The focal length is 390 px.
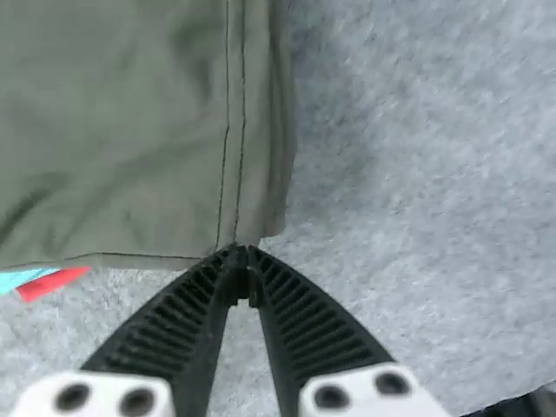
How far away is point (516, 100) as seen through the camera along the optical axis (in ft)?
0.71

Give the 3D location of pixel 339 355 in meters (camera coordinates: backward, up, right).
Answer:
(-0.086, -0.033, 0.014)

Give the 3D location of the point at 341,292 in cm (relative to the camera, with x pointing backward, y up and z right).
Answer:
(-25.0, -5.7, 4.4)

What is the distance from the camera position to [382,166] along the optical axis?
0.23 meters

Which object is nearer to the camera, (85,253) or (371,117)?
(85,253)

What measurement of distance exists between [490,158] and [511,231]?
49 millimetres

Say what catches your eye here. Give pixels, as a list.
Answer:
- olive shirt (114,114)

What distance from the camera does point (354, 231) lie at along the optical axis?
23.9 cm

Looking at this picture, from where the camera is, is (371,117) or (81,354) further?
(81,354)

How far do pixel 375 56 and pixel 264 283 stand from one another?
0.15 metres

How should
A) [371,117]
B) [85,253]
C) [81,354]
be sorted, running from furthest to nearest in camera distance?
[81,354] → [371,117] → [85,253]

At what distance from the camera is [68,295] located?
0.24 meters

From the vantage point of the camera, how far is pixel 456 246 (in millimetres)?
244

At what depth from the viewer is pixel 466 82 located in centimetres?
21.4

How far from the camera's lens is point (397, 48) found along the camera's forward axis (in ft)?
0.68

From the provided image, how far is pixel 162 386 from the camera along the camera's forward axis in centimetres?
7.5

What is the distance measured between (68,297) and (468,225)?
24.8cm
